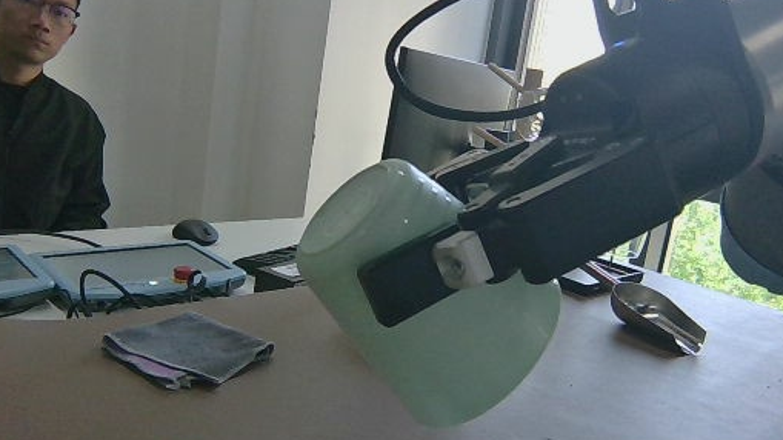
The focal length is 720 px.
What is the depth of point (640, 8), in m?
0.29
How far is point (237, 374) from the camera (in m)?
0.69
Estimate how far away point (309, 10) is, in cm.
258.7
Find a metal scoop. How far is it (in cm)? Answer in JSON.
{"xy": [640, 305], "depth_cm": 105.9}
